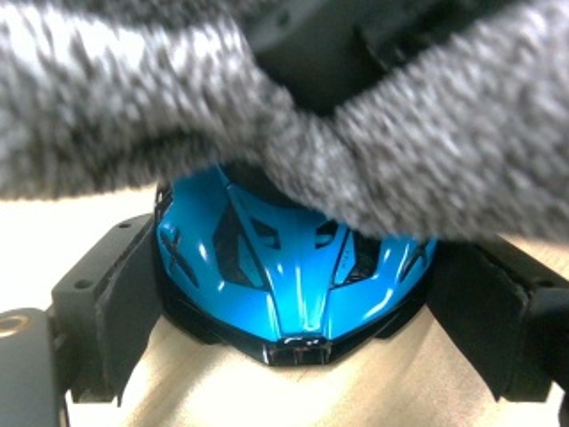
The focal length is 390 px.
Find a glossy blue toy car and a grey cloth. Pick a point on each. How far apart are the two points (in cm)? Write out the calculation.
Glossy blue toy car: pixel (283, 287), depth ≈ 7.6 cm
Grey cloth: pixel (472, 137), depth ≈ 4.9 cm
Difference in the image plane ≈ 3.3 cm
Depth difference = 7.6 − 4.9 = 2.7 cm
Total distance = √(difference in the image plane² + depth difference²) = √(3.3² + 2.7²) = 4.3 cm
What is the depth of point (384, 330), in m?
0.091
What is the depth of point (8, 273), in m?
0.108
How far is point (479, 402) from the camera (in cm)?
9.3
